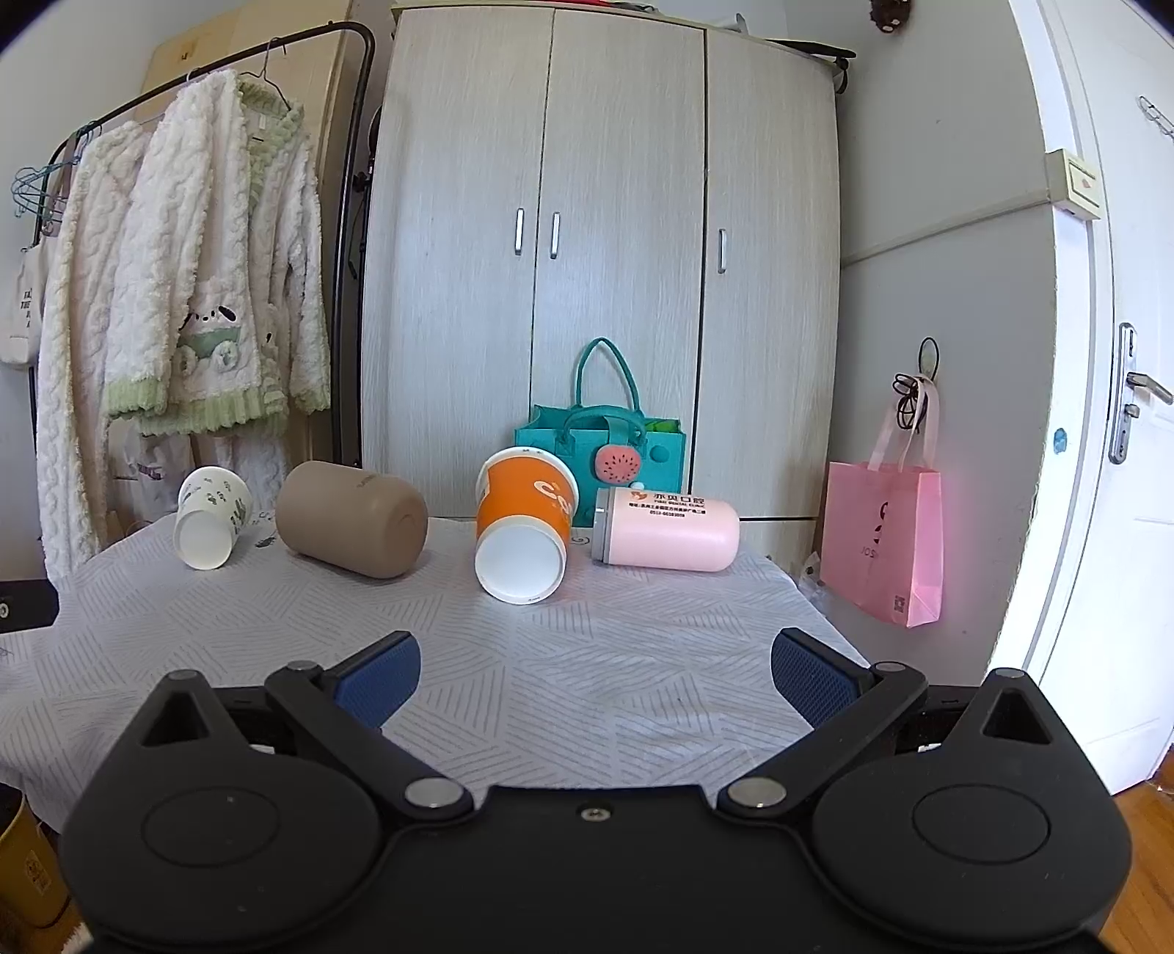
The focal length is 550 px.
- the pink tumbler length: 112mm.
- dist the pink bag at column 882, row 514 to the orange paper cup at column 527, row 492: 743mm.
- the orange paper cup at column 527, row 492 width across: 63mm.
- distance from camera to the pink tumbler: 403mm.
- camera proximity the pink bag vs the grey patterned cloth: The grey patterned cloth.
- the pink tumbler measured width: 57mm.
